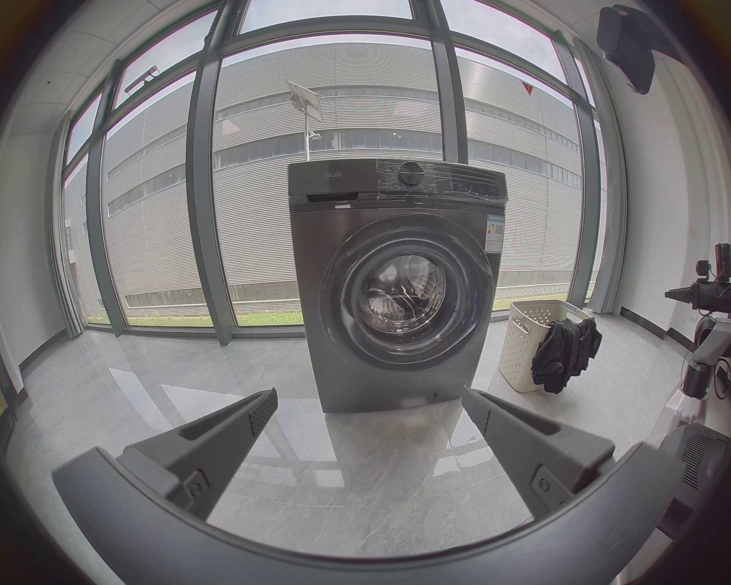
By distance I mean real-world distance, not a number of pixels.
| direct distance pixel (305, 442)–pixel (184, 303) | 137.5 centimetres |
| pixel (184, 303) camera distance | 117.3 centimetres |
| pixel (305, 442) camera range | 56.9 centimetres |
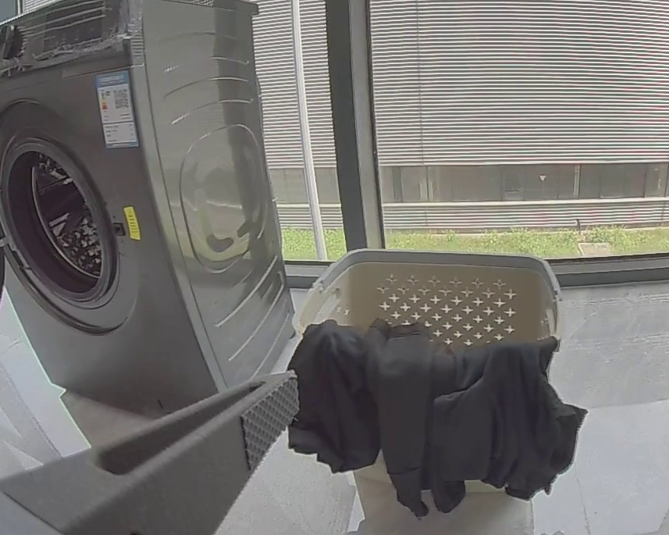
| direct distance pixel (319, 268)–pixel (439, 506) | 91.1 centimetres |
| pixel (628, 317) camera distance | 91.8 centimetres |
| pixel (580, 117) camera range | 92.5 centimetres |
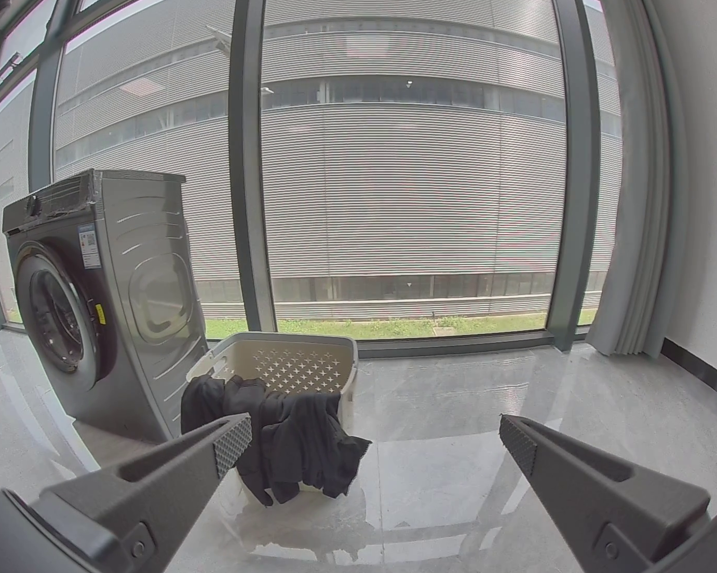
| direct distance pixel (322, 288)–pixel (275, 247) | 27.8 centimetres |
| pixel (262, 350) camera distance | 75.1 centimetres |
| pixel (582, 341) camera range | 119.2 centimetres |
